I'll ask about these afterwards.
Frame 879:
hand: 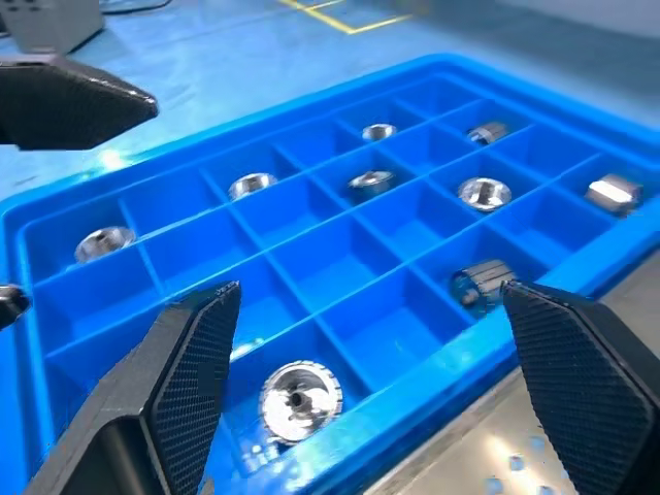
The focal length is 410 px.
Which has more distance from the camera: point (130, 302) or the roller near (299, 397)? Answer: point (130, 302)
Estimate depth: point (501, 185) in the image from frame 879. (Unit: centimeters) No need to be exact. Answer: 26
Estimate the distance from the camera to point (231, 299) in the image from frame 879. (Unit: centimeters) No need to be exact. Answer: 10
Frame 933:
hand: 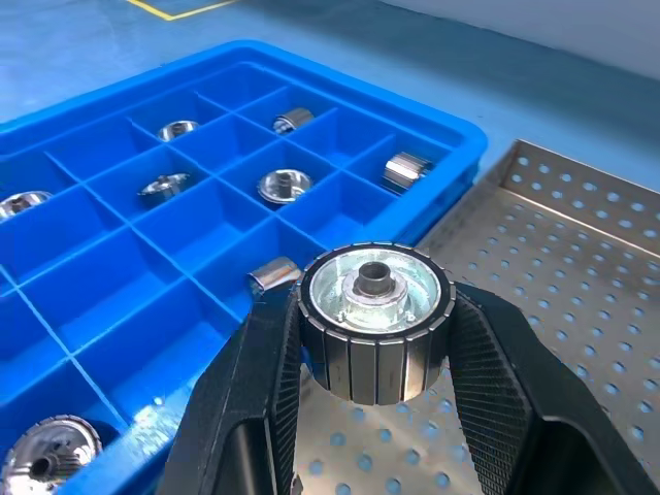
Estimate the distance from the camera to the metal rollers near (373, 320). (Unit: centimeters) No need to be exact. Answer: 8
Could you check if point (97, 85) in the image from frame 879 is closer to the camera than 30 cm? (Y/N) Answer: Y
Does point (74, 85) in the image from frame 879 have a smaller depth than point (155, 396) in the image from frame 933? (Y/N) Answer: Y
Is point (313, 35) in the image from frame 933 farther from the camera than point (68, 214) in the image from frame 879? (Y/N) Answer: Y
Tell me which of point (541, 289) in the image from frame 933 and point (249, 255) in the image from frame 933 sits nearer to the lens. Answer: point (249, 255) in the image from frame 933
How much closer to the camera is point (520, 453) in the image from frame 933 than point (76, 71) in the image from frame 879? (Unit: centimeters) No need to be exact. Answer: 8
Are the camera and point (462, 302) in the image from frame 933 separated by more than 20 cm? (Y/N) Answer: N
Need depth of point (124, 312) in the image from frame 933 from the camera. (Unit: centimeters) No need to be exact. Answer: 22
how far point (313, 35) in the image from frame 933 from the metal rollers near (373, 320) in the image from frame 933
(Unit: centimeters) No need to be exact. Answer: 52
